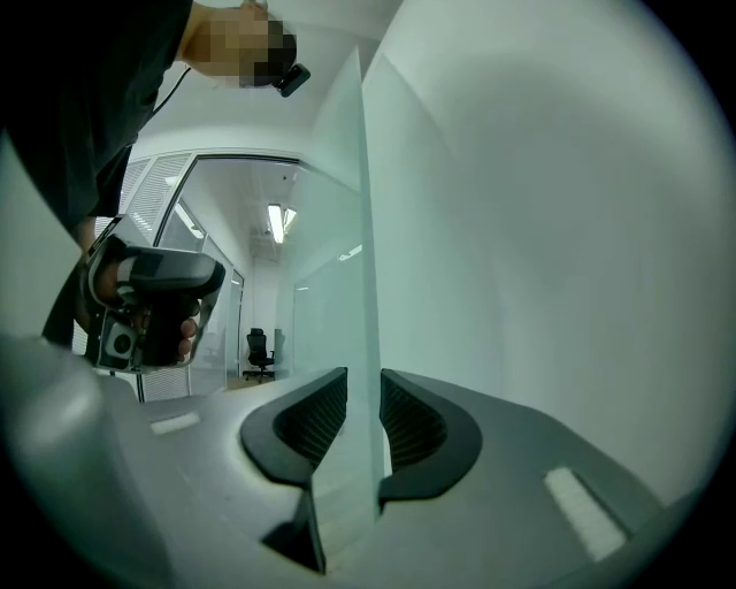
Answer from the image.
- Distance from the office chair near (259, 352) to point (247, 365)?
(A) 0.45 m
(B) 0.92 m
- A
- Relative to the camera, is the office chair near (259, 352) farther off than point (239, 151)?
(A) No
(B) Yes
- B
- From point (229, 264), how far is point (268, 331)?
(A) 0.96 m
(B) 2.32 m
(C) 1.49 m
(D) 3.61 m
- C
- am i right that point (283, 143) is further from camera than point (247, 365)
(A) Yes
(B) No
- B
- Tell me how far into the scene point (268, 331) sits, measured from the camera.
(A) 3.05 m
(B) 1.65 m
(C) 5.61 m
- A
